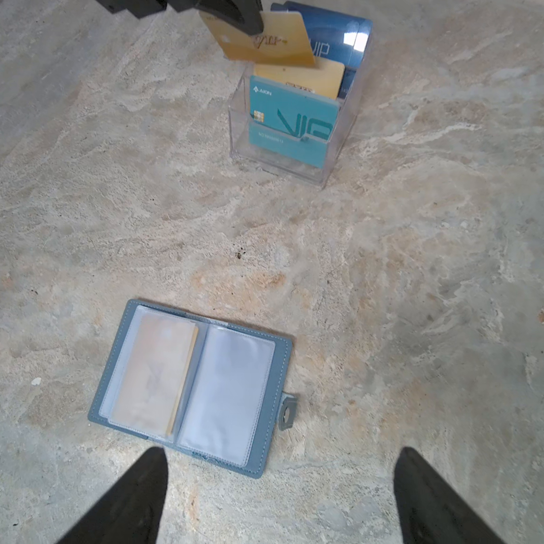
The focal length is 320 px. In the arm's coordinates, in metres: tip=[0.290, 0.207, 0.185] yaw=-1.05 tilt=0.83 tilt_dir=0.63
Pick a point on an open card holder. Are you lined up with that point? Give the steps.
Open card holder: pixel (190, 376)
Spot straight below the gripper: (297, 430)
Error right in the image ≈ -0.086 m
Error up in the image ≈ 0.040 m
Image right, in the arm's axes = (cos(yaw), sin(yaw)) = (cos(-1.05), sin(-1.05)) = (0.498, -0.867)
Image up, in the arm's axes = (-sin(yaw), cos(yaw)) = (0.867, 0.498)
Move = error right × image right + error up × image up = -0.086 × (0.498, -0.867) + 0.040 × (0.867, 0.498) = (-0.008, 0.094) m
New position = tip + move = (0.290, 0.207) + (-0.008, 0.094) = (0.282, 0.301) m
Distance to move = √((-0.008)² + 0.094²) = 0.094 m
Lined up (within 0.02 m)? 0.094 ≥ 0.02, so no
